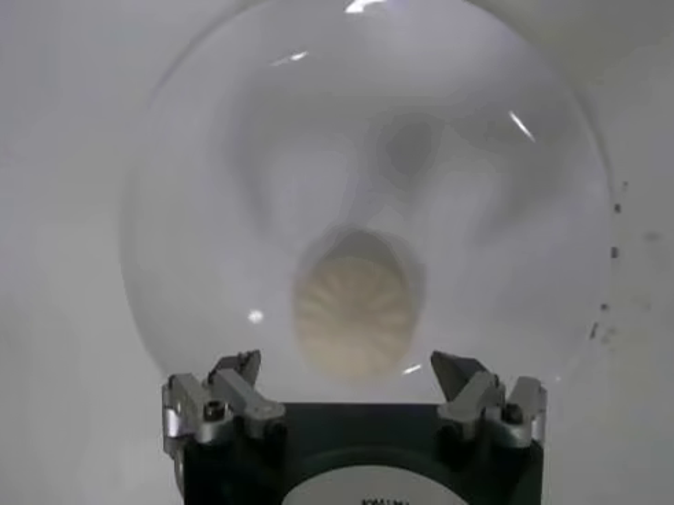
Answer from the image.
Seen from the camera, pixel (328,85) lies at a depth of 296 millimetres.
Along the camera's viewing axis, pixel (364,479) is 121 millimetres out.
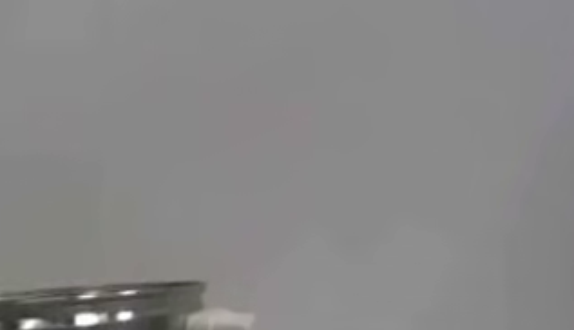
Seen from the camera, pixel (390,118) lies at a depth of 795 millimetres.
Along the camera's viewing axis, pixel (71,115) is 808 millimetres out.
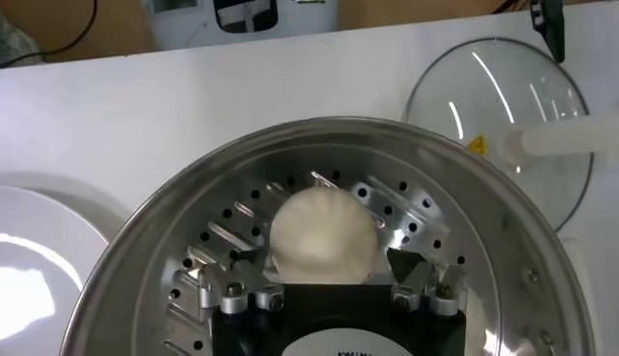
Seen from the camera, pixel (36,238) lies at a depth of 336 millimetres.
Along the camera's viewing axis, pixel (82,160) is 354 millimetres out.
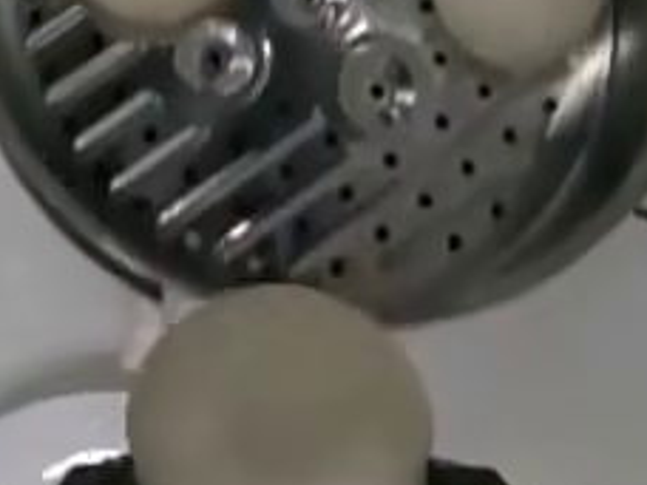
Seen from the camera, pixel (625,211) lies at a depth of 346 millimetres.
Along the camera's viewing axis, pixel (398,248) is 404 millimetres out.
